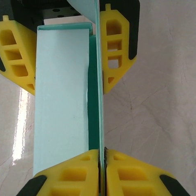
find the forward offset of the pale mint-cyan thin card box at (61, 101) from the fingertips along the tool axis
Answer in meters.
The forward offset of the pale mint-cyan thin card box at (61, 101) from the gripper's fingertips along the tool axis is 0.030 m.
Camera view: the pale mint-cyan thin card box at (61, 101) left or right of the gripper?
Relative to my fingers, the pale mint-cyan thin card box at (61, 101) is on my left.
